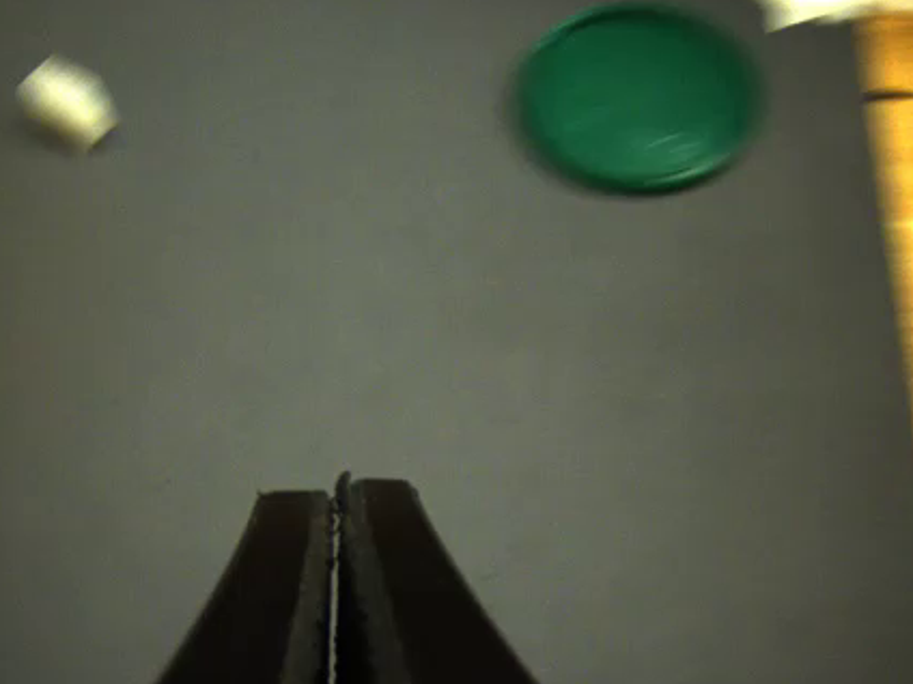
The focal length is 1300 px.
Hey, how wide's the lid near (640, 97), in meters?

0.086 meters

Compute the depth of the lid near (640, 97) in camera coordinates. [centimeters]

46.6 centimeters

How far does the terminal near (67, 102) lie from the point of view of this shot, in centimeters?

48.2 centimeters

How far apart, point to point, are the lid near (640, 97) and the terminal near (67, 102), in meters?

0.207 meters

